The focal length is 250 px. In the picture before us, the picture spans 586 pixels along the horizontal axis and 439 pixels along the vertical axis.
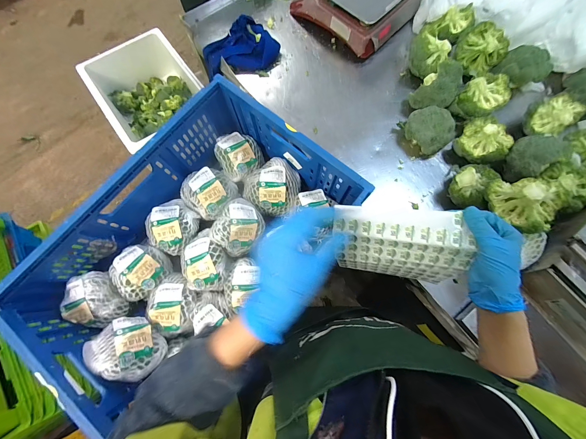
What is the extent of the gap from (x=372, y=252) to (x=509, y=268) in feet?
0.589

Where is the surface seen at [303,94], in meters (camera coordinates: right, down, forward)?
(0.032, -0.392, 0.795)

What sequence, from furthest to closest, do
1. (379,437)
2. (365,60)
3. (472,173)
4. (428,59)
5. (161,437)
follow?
(365,60), (428,59), (472,173), (161,437), (379,437)

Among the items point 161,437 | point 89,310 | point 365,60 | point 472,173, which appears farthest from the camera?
point 365,60

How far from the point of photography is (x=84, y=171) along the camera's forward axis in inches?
67.95

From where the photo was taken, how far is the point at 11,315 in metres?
0.439

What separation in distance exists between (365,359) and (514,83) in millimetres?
954

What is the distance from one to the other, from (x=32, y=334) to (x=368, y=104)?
0.943 meters

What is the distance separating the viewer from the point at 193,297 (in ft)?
1.806

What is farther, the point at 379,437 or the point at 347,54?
the point at 347,54

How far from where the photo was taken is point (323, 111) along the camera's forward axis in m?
0.773

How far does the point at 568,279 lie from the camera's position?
0.519 metres

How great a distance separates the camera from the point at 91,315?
51.7 cm

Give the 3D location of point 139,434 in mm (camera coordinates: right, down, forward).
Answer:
(-149, 209, 246)

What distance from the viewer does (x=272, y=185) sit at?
0.582 m

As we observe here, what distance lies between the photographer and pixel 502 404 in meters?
0.212

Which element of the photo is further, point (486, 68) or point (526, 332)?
point (486, 68)

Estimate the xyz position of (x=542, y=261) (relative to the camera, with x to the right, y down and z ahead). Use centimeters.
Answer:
(54.7, 9.1, 55.4)

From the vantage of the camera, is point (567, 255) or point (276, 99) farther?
point (276, 99)

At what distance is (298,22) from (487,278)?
0.975 m

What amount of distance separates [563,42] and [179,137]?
3.469ft

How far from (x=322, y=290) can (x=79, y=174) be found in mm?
1772

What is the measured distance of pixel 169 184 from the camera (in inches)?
23.80
